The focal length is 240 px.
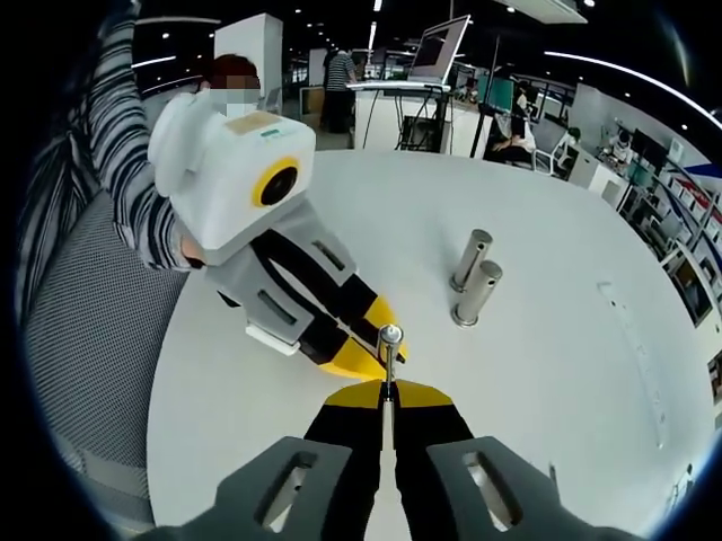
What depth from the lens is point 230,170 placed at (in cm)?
7.2

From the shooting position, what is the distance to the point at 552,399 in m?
0.152

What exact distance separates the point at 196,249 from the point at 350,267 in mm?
99

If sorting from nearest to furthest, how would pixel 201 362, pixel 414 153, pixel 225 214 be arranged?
1. pixel 225 214
2. pixel 201 362
3. pixel 414 153

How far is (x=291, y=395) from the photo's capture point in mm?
157

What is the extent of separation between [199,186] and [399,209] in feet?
0.936

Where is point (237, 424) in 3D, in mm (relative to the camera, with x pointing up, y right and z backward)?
(-113, -105, -133)

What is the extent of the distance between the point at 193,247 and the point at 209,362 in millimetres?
117

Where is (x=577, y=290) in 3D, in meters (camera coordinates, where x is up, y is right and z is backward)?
(-0.020, 0.281, -0.246)

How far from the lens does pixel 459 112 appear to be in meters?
1.535

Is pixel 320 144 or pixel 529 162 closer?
pixel 529 162

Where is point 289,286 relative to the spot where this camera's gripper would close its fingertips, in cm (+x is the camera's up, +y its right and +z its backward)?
(5.5, -5.5, -0.9)

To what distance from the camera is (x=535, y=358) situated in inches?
7.17

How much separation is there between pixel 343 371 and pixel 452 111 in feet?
6.881

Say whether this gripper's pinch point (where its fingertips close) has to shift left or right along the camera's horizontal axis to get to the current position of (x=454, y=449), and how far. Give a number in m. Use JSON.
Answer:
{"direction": "right", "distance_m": 0.019}

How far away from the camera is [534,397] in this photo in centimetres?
15.6

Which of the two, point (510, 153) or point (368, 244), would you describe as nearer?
point (368, 244)

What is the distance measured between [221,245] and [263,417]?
0.130 meters

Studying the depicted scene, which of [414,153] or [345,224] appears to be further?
[414,153]

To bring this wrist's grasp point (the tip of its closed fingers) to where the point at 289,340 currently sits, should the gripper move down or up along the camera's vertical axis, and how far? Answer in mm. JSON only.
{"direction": "up", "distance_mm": 27}

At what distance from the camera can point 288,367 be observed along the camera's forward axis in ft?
0.564

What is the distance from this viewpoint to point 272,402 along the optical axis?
0.494 ft

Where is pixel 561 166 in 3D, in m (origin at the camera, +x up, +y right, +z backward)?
(1.603, 2.708, -2.423)

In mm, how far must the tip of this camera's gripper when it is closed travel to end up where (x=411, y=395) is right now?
36

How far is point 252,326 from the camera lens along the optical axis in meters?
0.115

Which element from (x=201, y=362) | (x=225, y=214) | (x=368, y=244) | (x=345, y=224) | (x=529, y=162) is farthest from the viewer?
(x=529, y=162)

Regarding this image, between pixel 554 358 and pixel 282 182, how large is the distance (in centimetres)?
26.9
